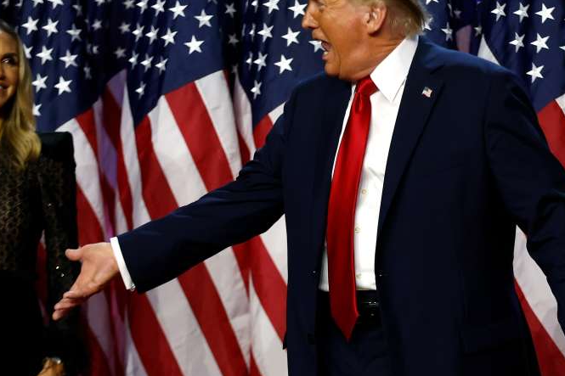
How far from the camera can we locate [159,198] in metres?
4.42

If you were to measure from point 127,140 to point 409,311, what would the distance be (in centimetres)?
236

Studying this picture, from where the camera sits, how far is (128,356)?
4.47 meters

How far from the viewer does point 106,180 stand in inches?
187

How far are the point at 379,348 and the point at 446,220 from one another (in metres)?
0.32

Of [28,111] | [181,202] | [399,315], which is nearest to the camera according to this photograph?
[399,315]

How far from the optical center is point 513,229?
2.67 metres

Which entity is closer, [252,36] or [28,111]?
[28,111]

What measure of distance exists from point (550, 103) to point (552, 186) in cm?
174

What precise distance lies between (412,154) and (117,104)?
8.16 feet

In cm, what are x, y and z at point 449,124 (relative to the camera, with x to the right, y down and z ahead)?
(37, -14, 253)

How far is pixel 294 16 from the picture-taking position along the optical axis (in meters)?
4.33

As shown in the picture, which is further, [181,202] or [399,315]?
[181,202]

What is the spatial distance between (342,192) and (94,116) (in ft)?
7.21

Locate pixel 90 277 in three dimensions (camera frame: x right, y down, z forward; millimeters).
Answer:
(-457, 212, 2752)

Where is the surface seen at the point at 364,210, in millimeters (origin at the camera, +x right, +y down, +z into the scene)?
(187, 50, 2576)

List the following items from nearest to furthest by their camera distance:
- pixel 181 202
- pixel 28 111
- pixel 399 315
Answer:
1. pixel 399 315
2. pixel 28 111
3. pixel 181 202

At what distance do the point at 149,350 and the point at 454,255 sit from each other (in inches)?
86.7

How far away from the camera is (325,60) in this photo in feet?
8.95

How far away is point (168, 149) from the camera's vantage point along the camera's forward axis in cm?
442

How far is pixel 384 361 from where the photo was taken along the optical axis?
2503mm

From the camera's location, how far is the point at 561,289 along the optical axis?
2.45 metres
